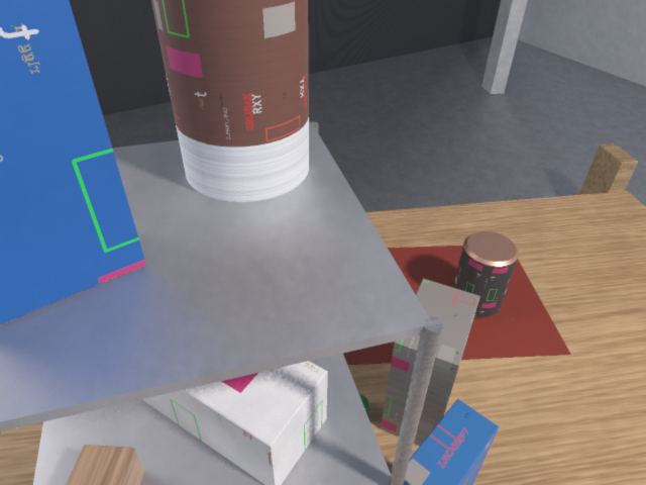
For this image, determine the depth of the box at (446, 363).
46.2 centimeters from the camera.
If I'm looking through this camera, how far away is the can at (487, 270)?
65.5 centimeters or so.
Find the difference in distance from the camera, the point at (397, 427) versus the point at (65, 82).
by 36.5 centimeters
